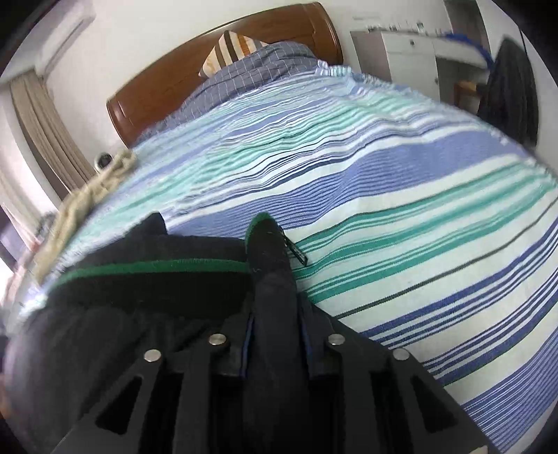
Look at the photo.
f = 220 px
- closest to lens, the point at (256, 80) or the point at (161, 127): the point at (256, 80)
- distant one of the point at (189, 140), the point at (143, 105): the point at (143, 105)
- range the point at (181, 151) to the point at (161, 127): 103 cm
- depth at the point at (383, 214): 13 cm
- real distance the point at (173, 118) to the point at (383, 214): 148 cm
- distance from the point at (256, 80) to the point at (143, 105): 96 cm
